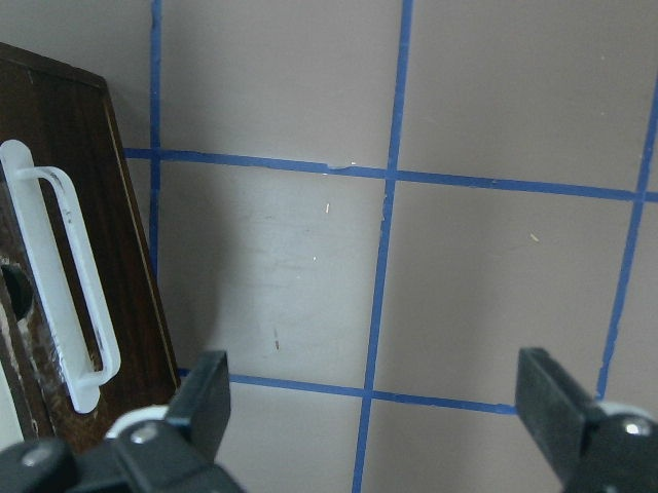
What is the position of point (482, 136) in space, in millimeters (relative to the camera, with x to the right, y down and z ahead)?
(137, -103, 454)

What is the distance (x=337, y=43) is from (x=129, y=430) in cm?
41.4

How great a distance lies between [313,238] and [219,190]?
10.5 centimetres

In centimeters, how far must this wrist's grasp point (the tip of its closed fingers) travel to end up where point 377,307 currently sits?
33.5

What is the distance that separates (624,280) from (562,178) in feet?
0.393

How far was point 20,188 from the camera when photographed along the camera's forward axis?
12.66 inches

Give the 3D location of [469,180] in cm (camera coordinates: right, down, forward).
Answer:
(12.7, -6.2, 46.2)

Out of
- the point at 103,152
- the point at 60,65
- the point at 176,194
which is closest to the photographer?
the point at 60,65

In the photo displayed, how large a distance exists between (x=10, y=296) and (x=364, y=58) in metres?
0.345

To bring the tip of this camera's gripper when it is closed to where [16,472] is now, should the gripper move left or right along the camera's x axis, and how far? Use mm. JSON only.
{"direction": "left", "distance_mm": 71}

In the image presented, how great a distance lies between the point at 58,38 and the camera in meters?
0.463

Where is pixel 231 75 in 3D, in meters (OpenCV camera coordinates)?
(-0.101, -0.162, 0.460)

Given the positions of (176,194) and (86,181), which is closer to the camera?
(86,181)

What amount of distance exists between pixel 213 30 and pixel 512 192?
0.323 metres

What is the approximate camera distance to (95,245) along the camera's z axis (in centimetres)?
40.7

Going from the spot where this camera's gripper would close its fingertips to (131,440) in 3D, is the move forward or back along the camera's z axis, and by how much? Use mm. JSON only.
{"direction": "back", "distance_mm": 63}

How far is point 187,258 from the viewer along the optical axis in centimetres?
49.6

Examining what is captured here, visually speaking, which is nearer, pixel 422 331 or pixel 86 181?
pixel 86 181

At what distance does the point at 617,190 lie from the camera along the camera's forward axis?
1.490 ft

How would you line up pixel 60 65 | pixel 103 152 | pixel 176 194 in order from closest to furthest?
pixel 60 65
pixel 103 152
pixel 176 194

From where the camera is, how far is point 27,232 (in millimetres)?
324

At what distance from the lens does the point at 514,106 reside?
447 millimetres

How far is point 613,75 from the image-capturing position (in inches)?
17.18

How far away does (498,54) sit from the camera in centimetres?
44.0

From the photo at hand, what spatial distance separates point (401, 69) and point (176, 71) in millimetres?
215

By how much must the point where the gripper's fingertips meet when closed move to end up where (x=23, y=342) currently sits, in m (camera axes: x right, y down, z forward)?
(-0.216, 0.025, 0.154)

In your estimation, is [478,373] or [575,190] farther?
[478,373]
